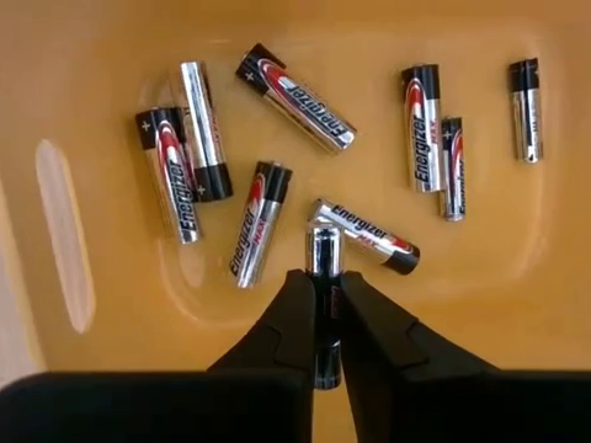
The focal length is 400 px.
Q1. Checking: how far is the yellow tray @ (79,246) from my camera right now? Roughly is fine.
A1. It's about 15cm away.

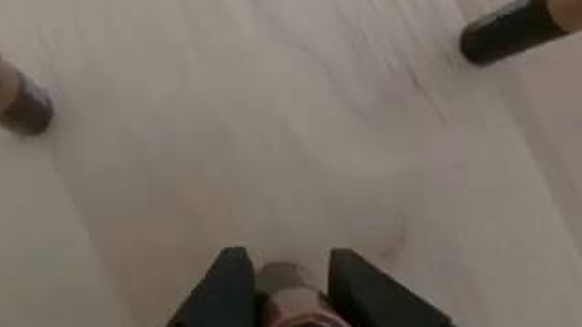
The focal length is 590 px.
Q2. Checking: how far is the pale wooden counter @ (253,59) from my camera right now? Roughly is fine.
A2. It's about 12cm away.

